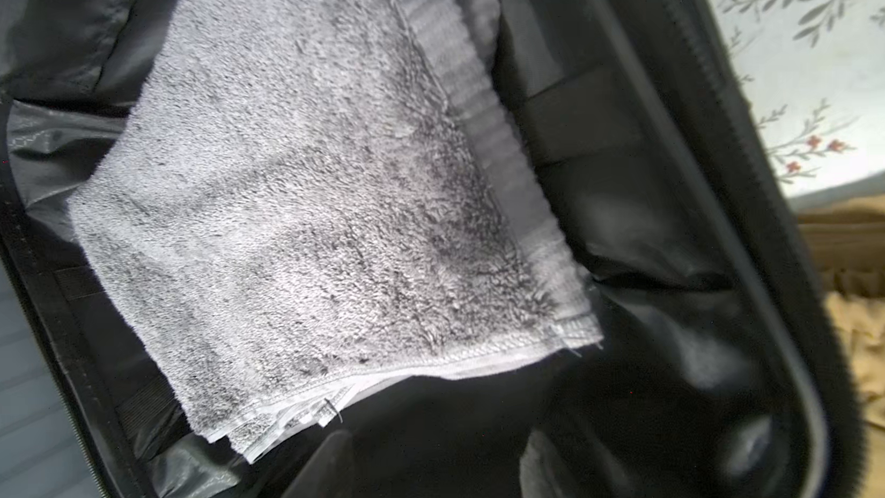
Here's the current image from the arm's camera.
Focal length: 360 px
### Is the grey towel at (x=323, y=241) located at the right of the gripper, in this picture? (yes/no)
no

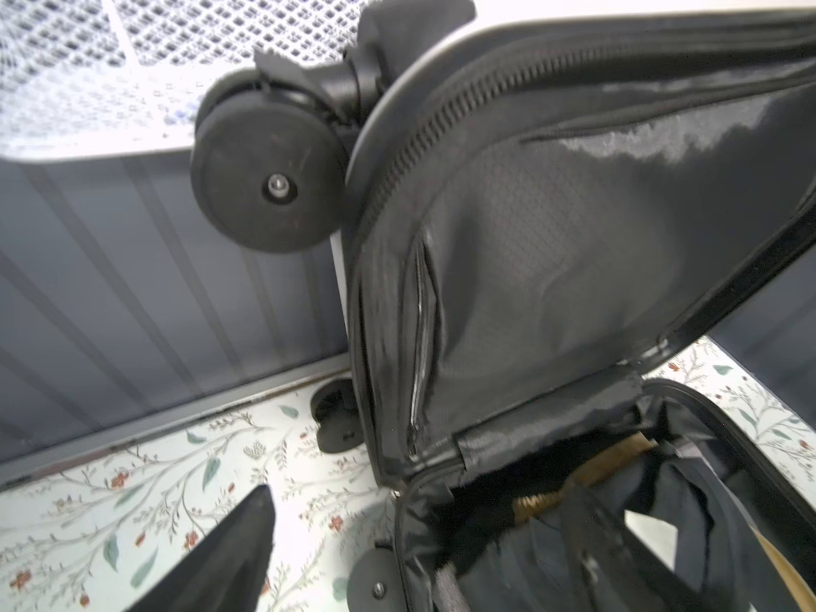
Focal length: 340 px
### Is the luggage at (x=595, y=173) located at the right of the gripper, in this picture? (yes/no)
yes

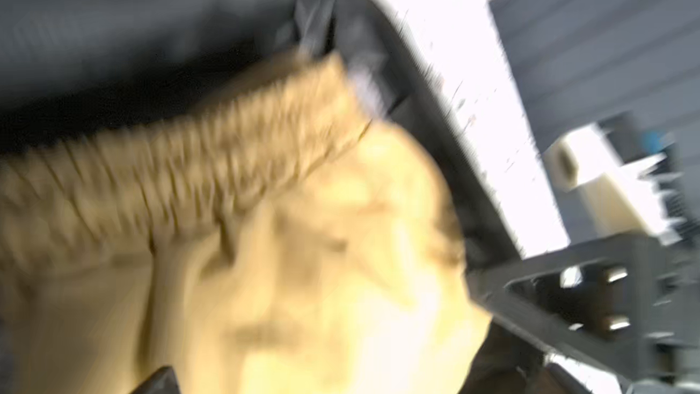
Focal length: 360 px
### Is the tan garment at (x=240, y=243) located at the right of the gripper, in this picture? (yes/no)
no

